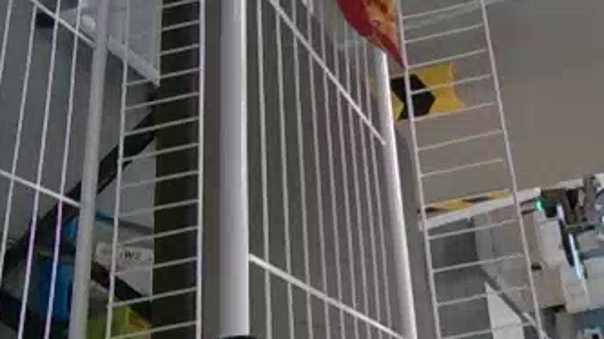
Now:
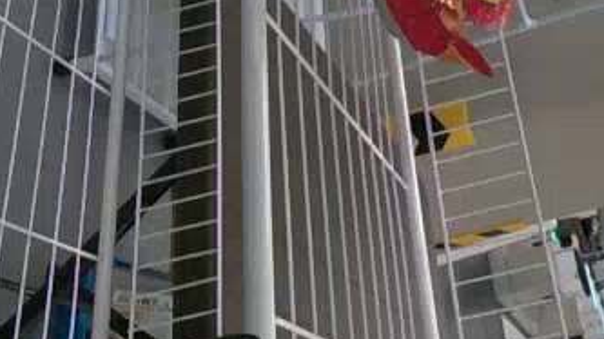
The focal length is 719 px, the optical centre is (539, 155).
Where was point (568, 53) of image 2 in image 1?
[558, 24]
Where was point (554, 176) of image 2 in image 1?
[539, 146]
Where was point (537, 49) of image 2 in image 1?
[527, 17]
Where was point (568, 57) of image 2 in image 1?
[557, 27]
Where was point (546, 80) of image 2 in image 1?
[535, 50]
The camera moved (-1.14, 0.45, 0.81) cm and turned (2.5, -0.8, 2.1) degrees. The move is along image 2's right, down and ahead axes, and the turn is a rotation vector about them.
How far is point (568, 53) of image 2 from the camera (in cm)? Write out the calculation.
Match in image 1: (558, 24)
Lens distortion: small
Without the rotation = (558, 24) rotated by (-2.5, 0.8, -2.1) degrees = (564, 55)
Parallax in x = 564 − 568 = -4 px, too small to triangulate
Depth by eye ≈ 183.5 cm
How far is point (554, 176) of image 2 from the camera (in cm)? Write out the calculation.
Match in image 1: (539, 146)
Lens distortion: small
Without the rotation = (539, 146) rotated by (-2.5, 0.8, -2.1) degrees = (549, 177)
Parallax in x = 549 − 554 = -5 px, too small to triangulate
Depth by eye ≈ 216.0 cm
